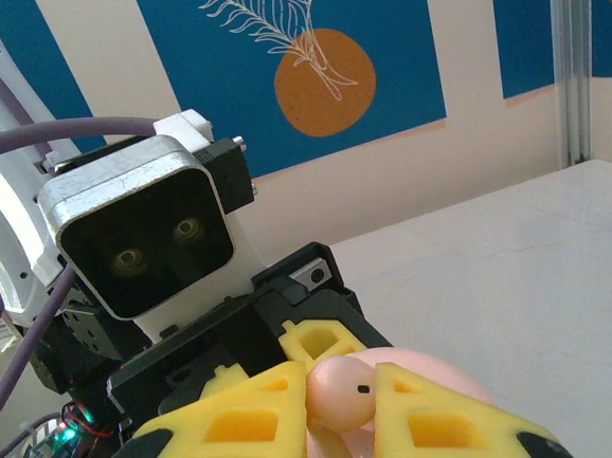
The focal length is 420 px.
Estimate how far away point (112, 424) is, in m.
0.401
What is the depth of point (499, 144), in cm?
74.9
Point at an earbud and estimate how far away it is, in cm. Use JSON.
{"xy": [340, 385], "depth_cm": 8.3}
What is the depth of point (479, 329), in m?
0.414
